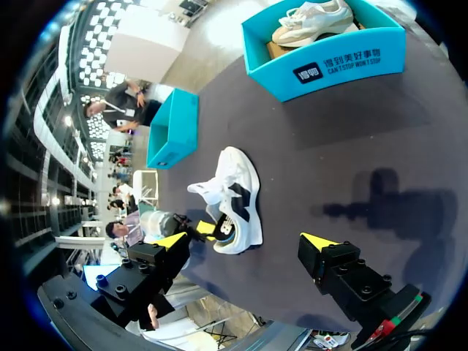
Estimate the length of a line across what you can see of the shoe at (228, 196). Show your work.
Physical size: about 22.1 cm
Edges: (216, 169), (250, 245)
Size in the image = sqrt((250 - 216)^2 + (245 - 169)^2) = 83 px
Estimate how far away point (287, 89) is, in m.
0.307
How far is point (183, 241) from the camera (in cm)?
10.0
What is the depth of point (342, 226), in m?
0.260
